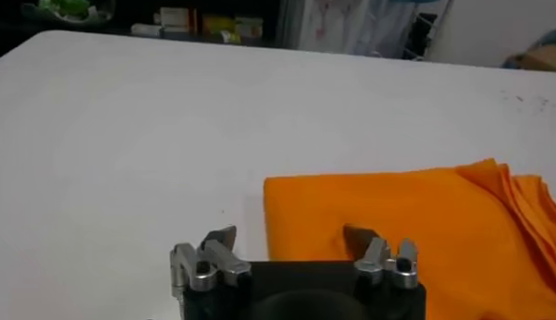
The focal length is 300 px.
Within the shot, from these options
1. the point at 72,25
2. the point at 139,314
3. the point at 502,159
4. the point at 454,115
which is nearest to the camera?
the point at 139,314

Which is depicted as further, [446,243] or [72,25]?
[72,25]

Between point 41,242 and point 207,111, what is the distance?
0.229 meters

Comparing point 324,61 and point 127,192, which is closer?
point 127,192

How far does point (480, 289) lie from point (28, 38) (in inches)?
73.40

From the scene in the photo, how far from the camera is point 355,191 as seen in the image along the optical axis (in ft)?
0.939

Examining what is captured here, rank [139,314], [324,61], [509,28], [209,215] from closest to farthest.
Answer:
[139,314], [209,215], [324,61], [509,28]

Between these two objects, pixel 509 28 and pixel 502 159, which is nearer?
pixel 502 159

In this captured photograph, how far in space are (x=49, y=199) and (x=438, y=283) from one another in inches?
12.93

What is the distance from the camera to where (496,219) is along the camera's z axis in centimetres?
27.2

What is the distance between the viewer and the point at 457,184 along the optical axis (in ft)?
1.003

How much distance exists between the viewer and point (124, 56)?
1.620ft

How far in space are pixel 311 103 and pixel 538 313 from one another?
0.332 metres

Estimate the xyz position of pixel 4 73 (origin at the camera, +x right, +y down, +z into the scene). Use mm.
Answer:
(-372, -117, 411)

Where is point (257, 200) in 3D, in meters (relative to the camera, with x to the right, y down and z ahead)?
(-0.019, 0.038, 0.287)

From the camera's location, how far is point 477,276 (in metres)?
0.235

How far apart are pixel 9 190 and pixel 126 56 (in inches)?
11.94

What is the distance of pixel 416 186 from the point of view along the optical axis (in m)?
0.300

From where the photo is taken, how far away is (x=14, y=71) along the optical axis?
0.416 metres

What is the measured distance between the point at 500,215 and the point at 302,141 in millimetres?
212

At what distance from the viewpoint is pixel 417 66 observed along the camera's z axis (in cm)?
62.7

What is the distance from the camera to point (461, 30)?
1.921 meters

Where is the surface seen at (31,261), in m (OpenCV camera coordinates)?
(-0.176, 0.072, 0.216)
